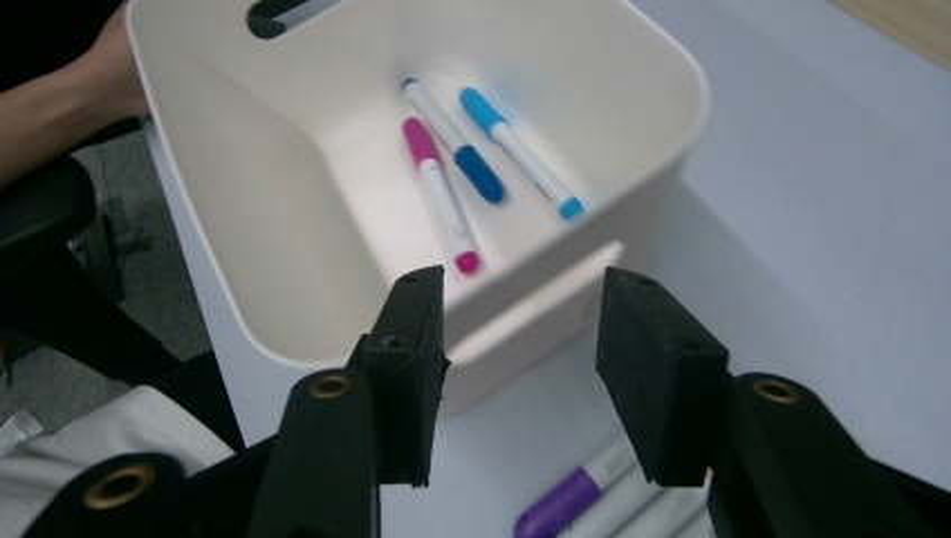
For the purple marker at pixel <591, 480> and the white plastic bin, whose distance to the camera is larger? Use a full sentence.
Of the purple marker at pixel <591, 480> and the white plastic bin, the one farther from the camera is the white plastic bin.
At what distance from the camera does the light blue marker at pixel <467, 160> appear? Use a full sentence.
From the viewpoint of this photo, the light blue marker at pixel <467, 160> is 33 cm away.
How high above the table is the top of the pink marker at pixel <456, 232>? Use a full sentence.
The top of the pink marker at pixel <456, 232> is 2 cm above the table.
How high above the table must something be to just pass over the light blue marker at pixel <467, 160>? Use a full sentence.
The top of the light blue marker at pixel <467, 160> is 2 cm above the table.
